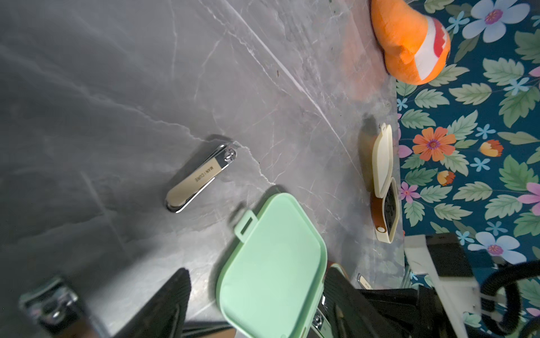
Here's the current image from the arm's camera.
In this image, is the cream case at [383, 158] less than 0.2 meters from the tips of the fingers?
No
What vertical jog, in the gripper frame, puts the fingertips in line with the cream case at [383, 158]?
0.044 meters down
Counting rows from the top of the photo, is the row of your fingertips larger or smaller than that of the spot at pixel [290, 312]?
Smaller
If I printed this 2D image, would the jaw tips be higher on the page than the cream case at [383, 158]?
No
